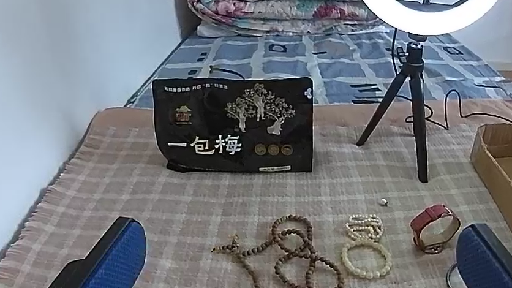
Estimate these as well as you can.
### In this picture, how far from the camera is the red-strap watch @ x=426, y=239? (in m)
0.431 m

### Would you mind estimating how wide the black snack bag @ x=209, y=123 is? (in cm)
13.8 cm

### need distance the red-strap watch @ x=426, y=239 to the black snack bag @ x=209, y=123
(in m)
0.338 m

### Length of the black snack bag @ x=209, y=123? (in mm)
233 mm

